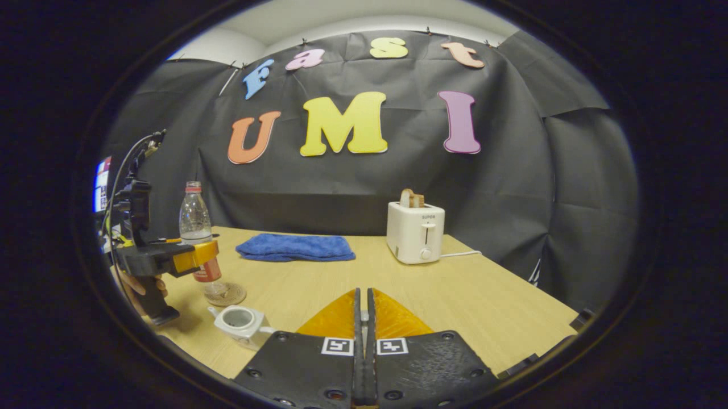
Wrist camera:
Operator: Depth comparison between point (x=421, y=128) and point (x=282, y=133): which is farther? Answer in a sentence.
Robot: Between point (x=421, y=128) and point (x=282, y=133), the one lying at greater depth is point (x=282, y=133).
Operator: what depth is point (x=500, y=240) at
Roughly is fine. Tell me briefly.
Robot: The z-distance from the camera to point (x=500, y=240) is 551 mm.
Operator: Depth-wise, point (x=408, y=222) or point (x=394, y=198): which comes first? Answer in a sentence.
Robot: For point (x=408, y=222) versus point (x=394, y=198), closer to the camera is point (x=408, y=222).
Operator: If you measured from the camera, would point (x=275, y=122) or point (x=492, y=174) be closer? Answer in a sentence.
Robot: Weighing point (x=275, y=122) against point (x=492, y=174) for camera distance, the nearer is point (x=492, y=174).
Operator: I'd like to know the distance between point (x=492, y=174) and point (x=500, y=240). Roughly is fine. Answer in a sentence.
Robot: A straight line from point (x=492, y=174) to point (x=500, y=240) would be 284 mm long.
